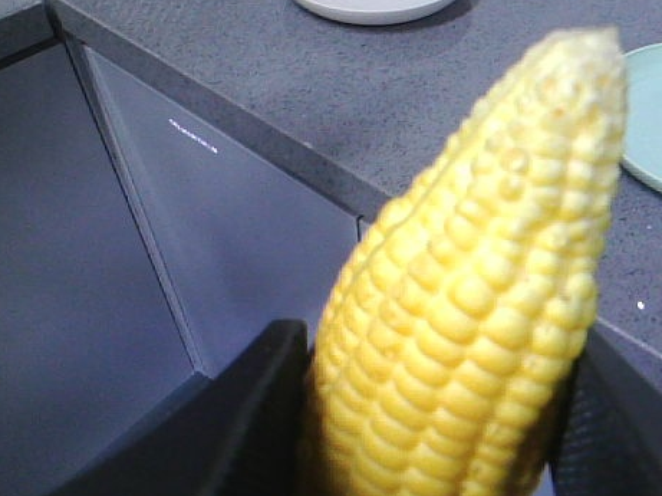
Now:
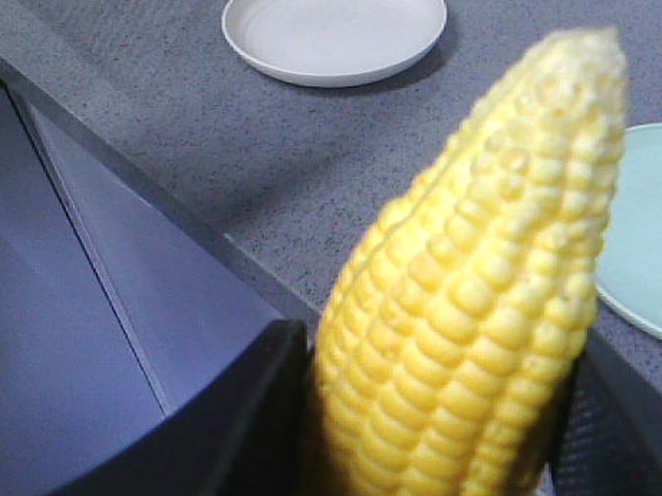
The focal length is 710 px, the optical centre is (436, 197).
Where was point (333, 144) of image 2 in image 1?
[387, 70]
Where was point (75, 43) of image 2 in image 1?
out of view
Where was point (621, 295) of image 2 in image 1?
[653, 174]
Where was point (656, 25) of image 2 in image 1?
out of view
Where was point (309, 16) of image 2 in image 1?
out of view
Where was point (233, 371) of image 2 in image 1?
on the gripper
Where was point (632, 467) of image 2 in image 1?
on the gripper
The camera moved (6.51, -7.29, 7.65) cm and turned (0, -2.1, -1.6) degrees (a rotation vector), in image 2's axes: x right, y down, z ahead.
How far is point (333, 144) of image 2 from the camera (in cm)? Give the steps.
Match in image 1: (387, 70)
Lens distortion: small
Corrected for the turn = (387, 70) rotated by (0, 2.1, 1.6) degrees = (417, 69)
Parallax in x = 417 - 333 = 84 px
Pixels from centre = 417 - 436 = -19 px
Depth = (focal length * move right - pixels from centre * move ahead) / parallax = (710 * 6.51 - (-19) * 7.65) / 84 = (4622.1 - (-145.35)) / 84 = 4767.45 / 84 = 56.8 cm
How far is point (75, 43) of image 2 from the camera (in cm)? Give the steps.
Match in image 1: out of view, so can't triangulate
Estimated depth ~ 67.5 cm
